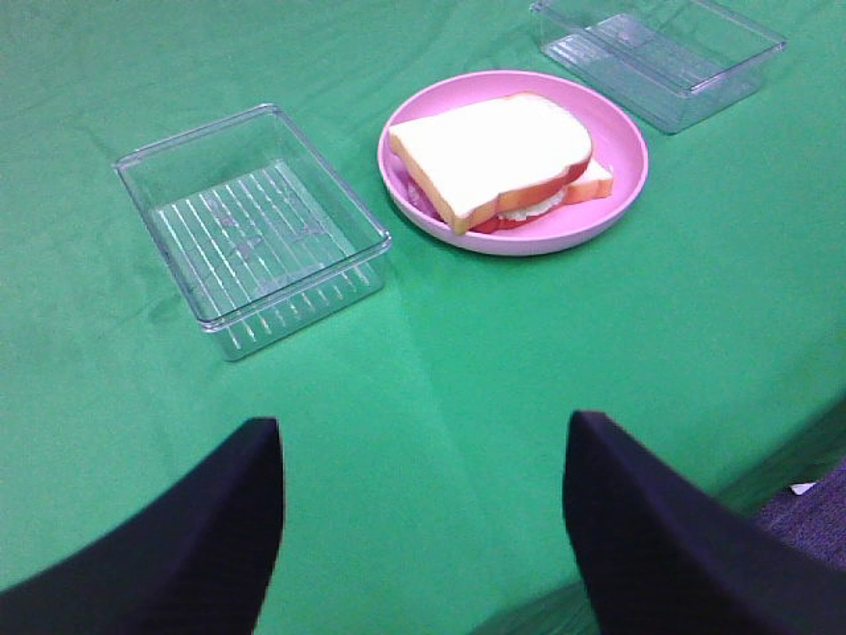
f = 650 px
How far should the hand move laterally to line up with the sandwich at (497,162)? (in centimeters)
6.3 centimeters right.

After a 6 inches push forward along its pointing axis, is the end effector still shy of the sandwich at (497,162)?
Yes.

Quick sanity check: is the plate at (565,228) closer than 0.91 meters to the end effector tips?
Yes.

